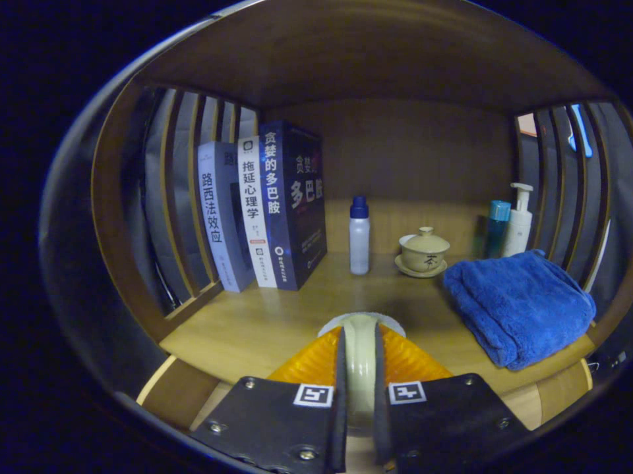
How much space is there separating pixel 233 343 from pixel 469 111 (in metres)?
0.58

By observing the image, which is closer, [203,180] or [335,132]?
[203,180]

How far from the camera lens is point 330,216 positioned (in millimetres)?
429

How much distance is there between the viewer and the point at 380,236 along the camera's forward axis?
1.358 feet

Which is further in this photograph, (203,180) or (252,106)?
(252,106)

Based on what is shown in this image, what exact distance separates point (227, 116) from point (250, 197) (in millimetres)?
202

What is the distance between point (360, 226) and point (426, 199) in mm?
167

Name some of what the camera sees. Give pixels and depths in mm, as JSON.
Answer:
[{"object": "wooden countertop", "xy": [250, 322], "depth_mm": 239}, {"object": "blue cap", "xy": [359, 210], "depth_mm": 312}, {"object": "pump bottle", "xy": [518, 220], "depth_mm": 238}, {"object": "saucer", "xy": [421, 274], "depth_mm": 291}, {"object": "folded blue towel", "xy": [517, 303], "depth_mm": 124}]

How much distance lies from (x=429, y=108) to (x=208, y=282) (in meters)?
0.53

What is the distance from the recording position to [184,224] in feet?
1.57

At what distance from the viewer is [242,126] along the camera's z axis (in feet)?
1.19

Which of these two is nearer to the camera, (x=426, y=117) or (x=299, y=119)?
(x=426, y=117)

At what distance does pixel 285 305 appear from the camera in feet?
0.90

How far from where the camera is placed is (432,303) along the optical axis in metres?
0.24

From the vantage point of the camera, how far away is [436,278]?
0.29 metres

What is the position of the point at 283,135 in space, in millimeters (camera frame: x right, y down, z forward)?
(-48, -148, 248)

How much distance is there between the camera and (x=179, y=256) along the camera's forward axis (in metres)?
0.24

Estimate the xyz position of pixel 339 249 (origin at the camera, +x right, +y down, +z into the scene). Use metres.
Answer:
(0.048, 0.029, 0.443)
